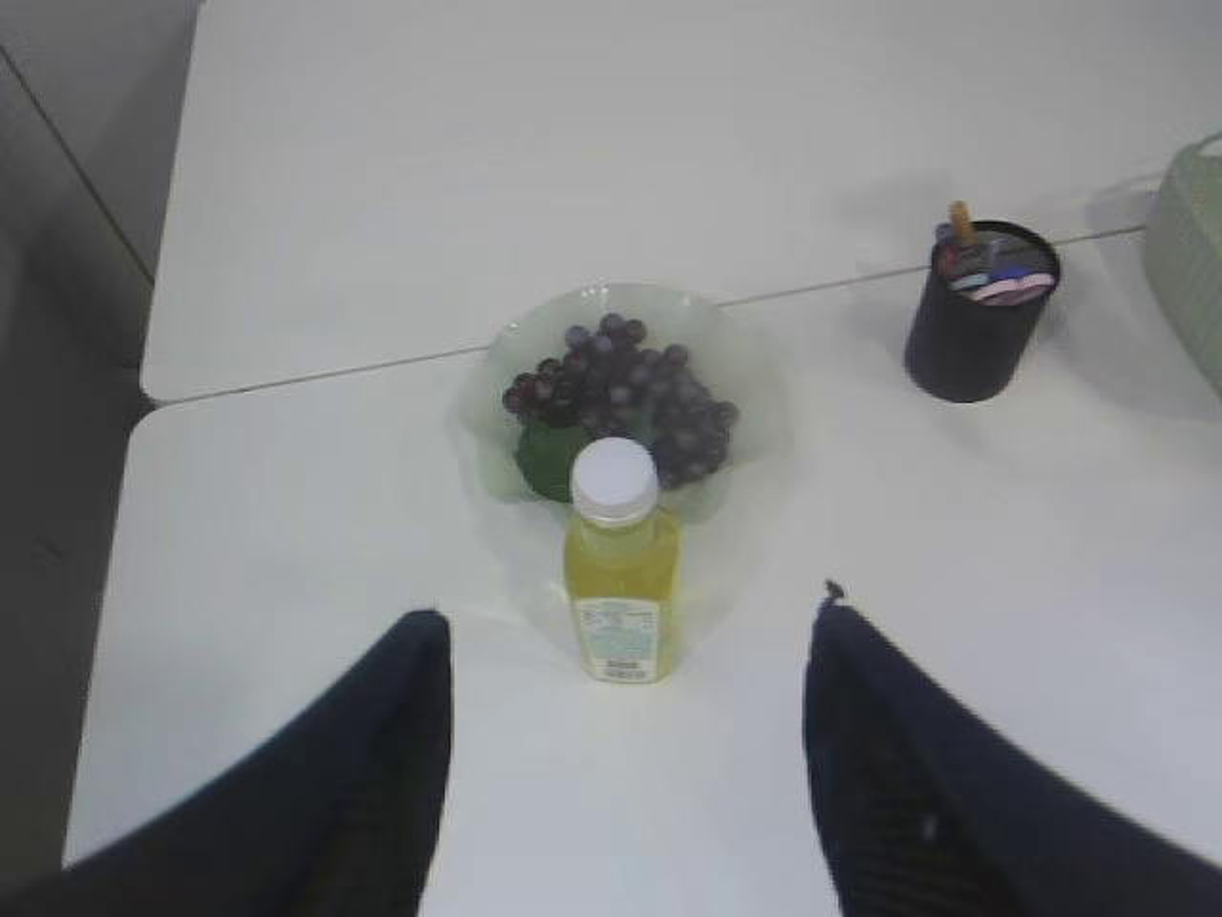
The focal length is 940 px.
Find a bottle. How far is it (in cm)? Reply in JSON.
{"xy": [621, 545], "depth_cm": 45.5}
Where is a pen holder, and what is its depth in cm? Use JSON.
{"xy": [965, 348], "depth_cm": 64.1}
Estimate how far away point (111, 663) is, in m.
0.619
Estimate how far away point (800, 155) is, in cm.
85.4
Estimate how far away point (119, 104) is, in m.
1.174
